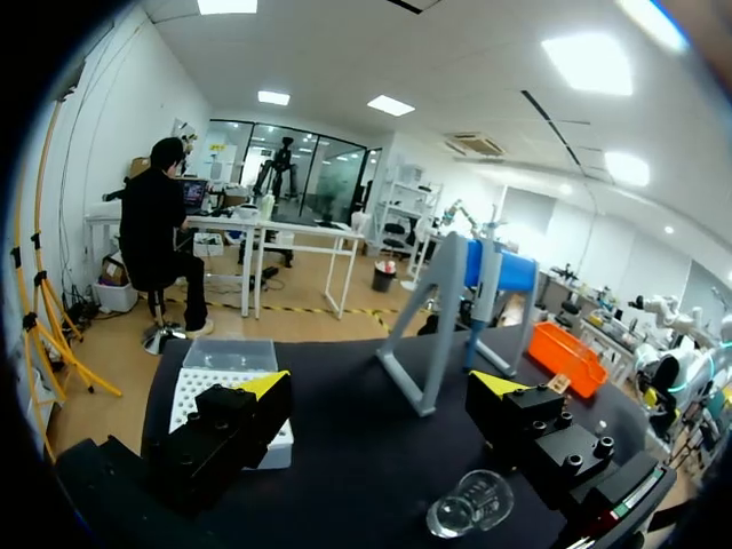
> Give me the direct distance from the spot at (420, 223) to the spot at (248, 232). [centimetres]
~223.3 centimetres
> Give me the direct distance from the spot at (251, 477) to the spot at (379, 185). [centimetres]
~509.5 centimetres
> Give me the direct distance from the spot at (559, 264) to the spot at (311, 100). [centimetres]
~604.0 centimetres
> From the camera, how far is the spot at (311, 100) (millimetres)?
~3269 millimetres
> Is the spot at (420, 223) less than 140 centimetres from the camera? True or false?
False
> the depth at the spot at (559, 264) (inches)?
~169.1 inches
